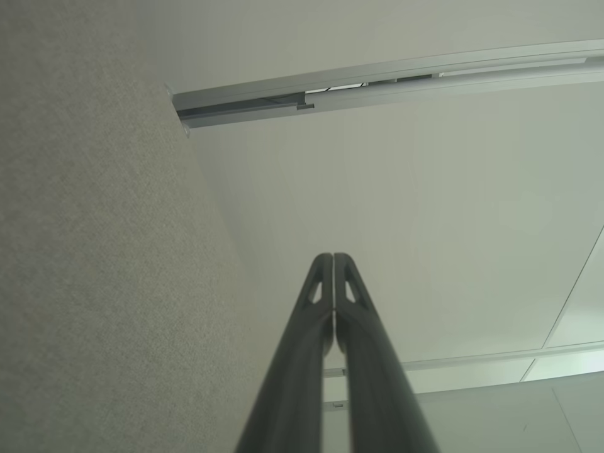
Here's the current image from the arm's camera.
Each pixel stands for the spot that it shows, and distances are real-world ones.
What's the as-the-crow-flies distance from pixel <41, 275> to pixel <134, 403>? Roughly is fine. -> Somewhere around 11 cm.
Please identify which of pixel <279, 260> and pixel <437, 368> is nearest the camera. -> Pixel <279, 260> is in front.
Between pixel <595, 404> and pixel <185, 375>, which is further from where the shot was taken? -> pixel <595, 404>
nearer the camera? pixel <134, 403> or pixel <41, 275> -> Pixel <41, 275>, it seems.
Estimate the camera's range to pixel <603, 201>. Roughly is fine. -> Somewhere near 66 cm.
